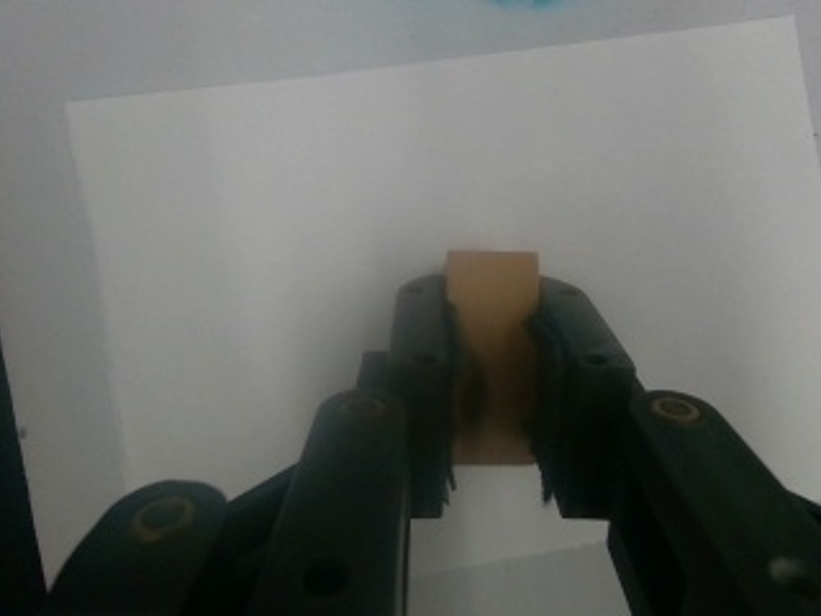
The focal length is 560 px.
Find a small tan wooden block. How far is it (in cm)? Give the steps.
Position in the image: (491, 278)
Edges: (492, 252), (492, 463)
Size in pixels = 463 − 252 = 211 px
Physical size ≈ 3.4 cm
Depth = focal length × physical size ÷ size in pixels = 560 × 3.4 ÷ 211 = 9.0 cm
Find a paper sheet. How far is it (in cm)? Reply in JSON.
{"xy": [611, 155], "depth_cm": 11.6}
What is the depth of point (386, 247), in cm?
11.2
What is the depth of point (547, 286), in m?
0.094
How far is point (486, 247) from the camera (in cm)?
11.4
